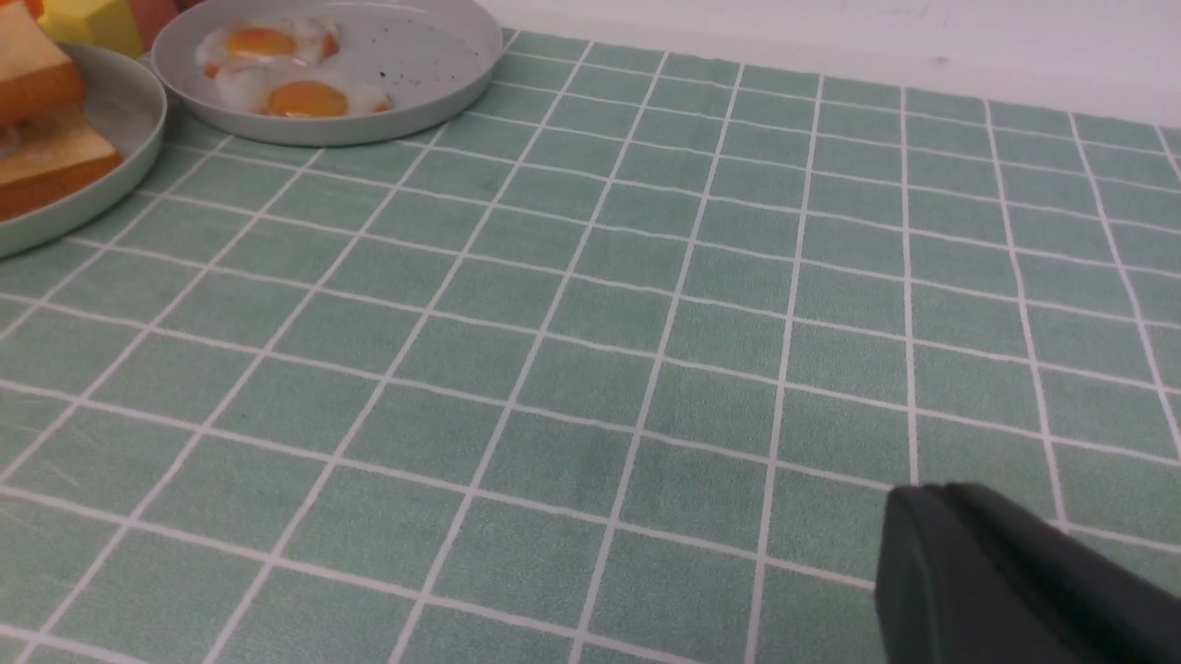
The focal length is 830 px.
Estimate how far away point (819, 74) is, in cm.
51.6
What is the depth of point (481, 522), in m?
0.269
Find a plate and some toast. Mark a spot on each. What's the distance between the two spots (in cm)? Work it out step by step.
Plate: pixel (428, 42), depth ≈ 51.3 cm
Toast: pixel (63, 155), depth ≈ 37.0 cm
Difference in the image plane ≈ 16.5 cm
Depth difference = 51.3 - 37.0 = 14.3 cm
Distance = √(difference in the image plane² + depth difference²) = √(16.5² + 14.3²) = 21.8 cm
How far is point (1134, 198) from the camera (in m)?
0.431
